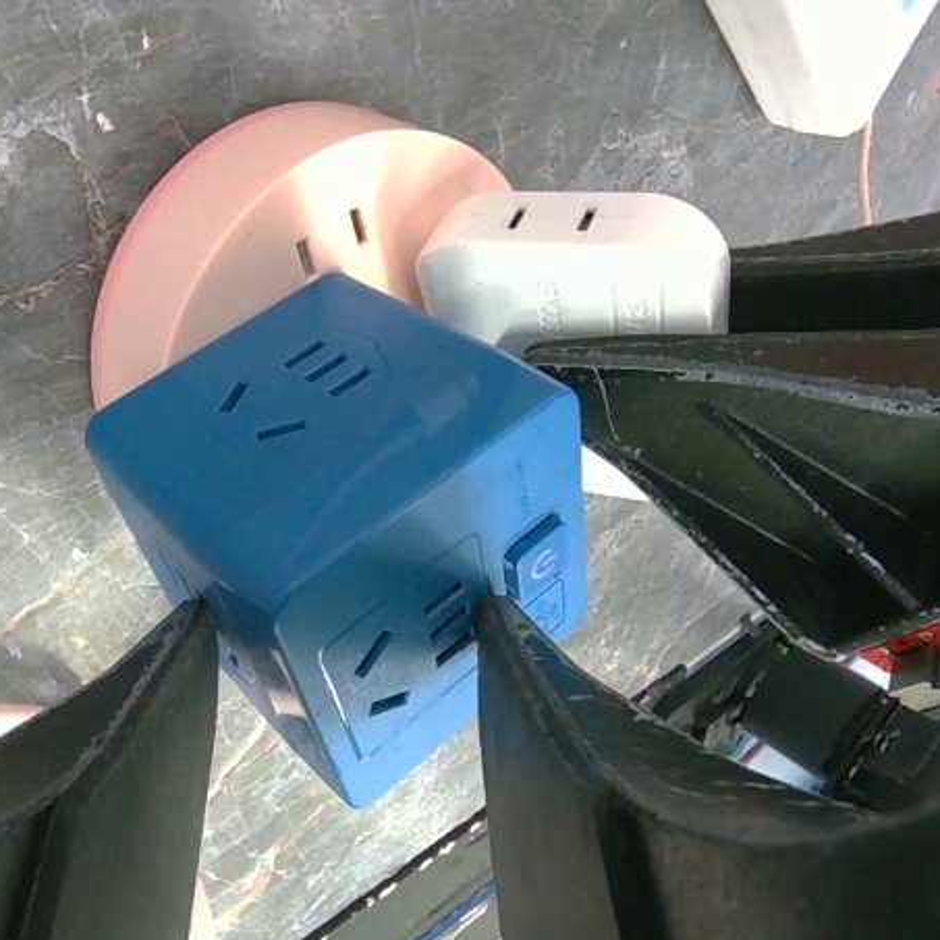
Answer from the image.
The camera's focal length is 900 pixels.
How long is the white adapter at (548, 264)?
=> A ruler laid along the white adapter at (548, 264) would read about 2.1 in.
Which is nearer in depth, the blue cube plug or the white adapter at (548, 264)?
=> The blue cube plug and the white adapter at (548, 264) differ in depth, and the closer of them is the blue cube plug.
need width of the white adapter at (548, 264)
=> The white adapter at (548, 264) is approximately 1.0 in in width.
